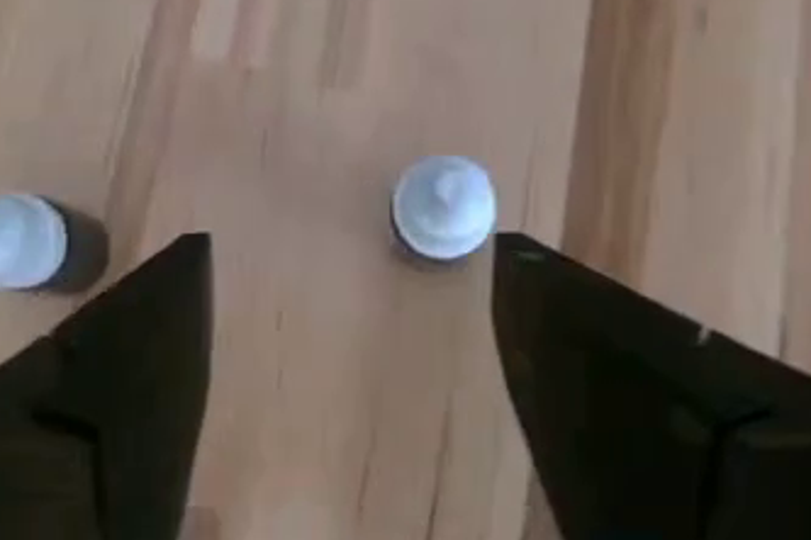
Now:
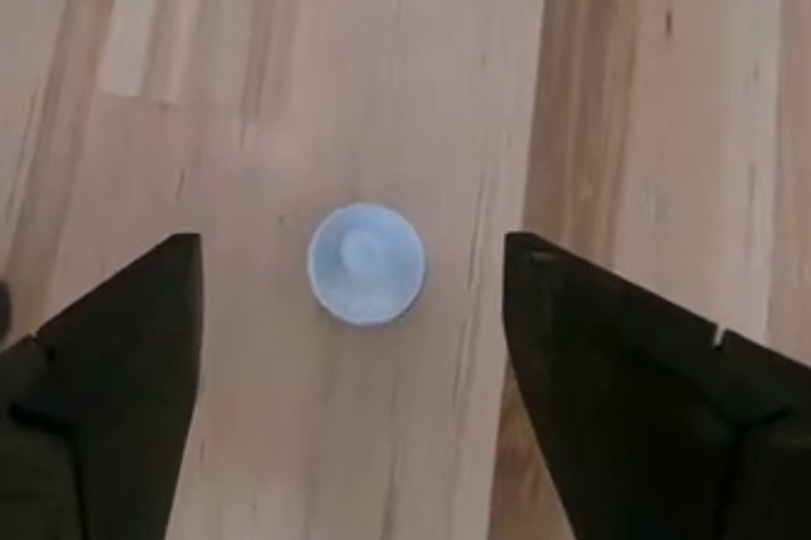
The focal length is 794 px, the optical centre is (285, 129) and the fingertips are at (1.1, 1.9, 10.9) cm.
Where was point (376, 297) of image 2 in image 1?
[457, 229]
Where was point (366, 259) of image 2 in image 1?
[455, 191]
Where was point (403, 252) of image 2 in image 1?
[482, 192]
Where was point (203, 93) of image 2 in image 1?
[285, 61]
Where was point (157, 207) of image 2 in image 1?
[242, 160]
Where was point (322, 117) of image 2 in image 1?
[393, 86]
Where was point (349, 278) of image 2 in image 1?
[435, 208]
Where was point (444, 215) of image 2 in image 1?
[501, 174]
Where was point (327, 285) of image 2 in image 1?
[414, 218]
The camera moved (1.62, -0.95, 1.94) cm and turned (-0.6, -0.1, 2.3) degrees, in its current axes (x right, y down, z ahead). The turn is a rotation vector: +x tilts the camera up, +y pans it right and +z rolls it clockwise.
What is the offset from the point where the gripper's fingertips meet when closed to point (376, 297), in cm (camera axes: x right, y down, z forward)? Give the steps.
Same point in image 1: (457, 229)
Lens distortion: small
Corrected for the turn = (457, 229) rotated by (0.6, 0.1, -2.3) degrees = (462, 214)
Parallax in x = 462 - 376 = 86 px
Pixels from centre = 462 - 285 = 177 px
Depth = (focal length * move right - pixels from centre * move ahead) / parallax = (794 * 1.62 - 177 * 1.94) / 86 = (1286.28 - 343.38) / 86 = 942.9 / 86 = 11.0 cm
Right of the camera = (x - centre x) * depth / focal length = (376 - 285) * 11.0 / 794 = 1.3 cm
Down from the camera = (y - centre y) * depth / focal length = (297 - 129) * 11.0 / 794 = 2.3 cm
Offset = (right, down, depth) - fingertips = (1.3, 2.3, 11.0) - (1.1, 1.9, 10.9) = (0.2, 0.4, 0.1) cm
Between the fingers? yes
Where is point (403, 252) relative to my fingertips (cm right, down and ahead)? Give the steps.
Same point in image 1: (482, 192)
Lens distortion: small
Corrected for the turn = (482, 192) rotated by (0.6, 0.1, -2.3) degrees = (486, 176)
Parallax in x = 486 - 403 = 83 px
Pixels from centre = 486 - 285 = 201 px
Depth = (focal length * move right - pixels from centre * move ahead) / parallax = (794 * 1.62 - 201 * 1.94) / 83 = (1286.28 - 389.94) / 83 = 896.34 / 83 = 10.8 cm
Right of the camera = (x - centre x) * depth / focal length = (403 - 285) * 10.8 / 794 = 1.6 cm
Down from the camera = (y - centre y) * depth / focal length = (252 - 129) * 10.8 / 794 = 1.7 cm
Offset = (right, down, depth) - fingertips = (1.6, 1.7, 10.8) - (1.1, 1.9, 10.9) = (0.5, -0.2, -0.1) cm
Between the fingers? yes
